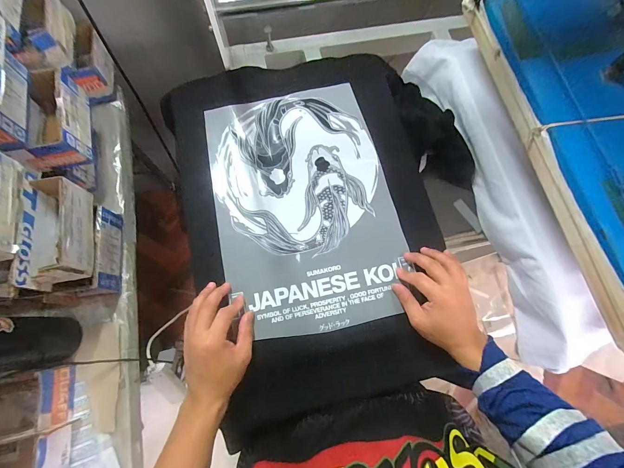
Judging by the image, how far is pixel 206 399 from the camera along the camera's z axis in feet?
1.195

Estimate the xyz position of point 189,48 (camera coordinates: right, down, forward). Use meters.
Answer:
(-0.359, -0.543, 0.858)

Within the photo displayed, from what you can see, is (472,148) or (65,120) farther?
(472,148)

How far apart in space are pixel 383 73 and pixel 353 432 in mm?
615

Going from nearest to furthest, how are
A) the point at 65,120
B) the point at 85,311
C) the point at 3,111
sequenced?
the point at 3,111, the point at 65,120, the point at 85,311

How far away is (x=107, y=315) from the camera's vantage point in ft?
1.831

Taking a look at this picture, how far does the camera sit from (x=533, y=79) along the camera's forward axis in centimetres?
43.7

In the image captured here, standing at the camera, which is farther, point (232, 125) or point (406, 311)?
point (232, 125)

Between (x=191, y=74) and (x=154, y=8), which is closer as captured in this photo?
(x=154, y=8)

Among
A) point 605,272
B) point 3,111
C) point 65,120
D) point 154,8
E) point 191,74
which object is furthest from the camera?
point 191,74

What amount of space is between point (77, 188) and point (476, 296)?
152.4cm

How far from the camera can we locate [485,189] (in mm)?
576

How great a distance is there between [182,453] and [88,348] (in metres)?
0.347

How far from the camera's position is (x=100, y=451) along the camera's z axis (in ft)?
1.648

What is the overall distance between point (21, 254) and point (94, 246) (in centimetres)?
9.5

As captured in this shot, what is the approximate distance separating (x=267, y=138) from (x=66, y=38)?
471 millimetres

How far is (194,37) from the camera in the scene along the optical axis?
85.0cm

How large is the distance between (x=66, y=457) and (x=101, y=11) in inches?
36.06

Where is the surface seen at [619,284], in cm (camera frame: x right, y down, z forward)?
(37.9, 6.2, 36.2)

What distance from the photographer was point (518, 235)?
1.690 feet

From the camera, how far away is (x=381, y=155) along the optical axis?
1.726ft

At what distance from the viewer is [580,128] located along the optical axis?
0.410m

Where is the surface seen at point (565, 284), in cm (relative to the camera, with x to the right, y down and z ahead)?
(40.8, 8.1, 47.4)
